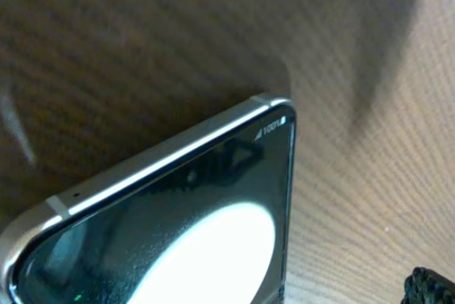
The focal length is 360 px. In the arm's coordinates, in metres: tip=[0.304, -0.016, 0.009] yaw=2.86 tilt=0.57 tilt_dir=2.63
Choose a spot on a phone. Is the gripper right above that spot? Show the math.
Phone: at (140, 262)
Going straight down, the gripper lands at: (227, 257)
Error right in the picture ≈ -0.023 m
Error up in the picture ≈ 0.016 m
Picture right, in the arm's axes = (cos(yaw), sin(yaw)) = (cos(2.86), sin(2.86)) = (-0.961, 0.278)
Picture up, in the arm's axes = (-sin(yaw), cos(yaw)) = (-0.278, -0.961)
Move = error right × picture right + error up × picture up = -0.023 × (-0.961, 0.278) + 0.016 × (-0.278, -0.961) = (0.018, -0.022) m
Goal = tip + move = (0.304, -0.016) + (0.018, -0.022) = (0.322, -0.038) m
Length of the move = √(0.018² + (-0.022)²) = 0.028 m
Lined up (within 0.02 m)? 0.028 ≥ 0.02, so no
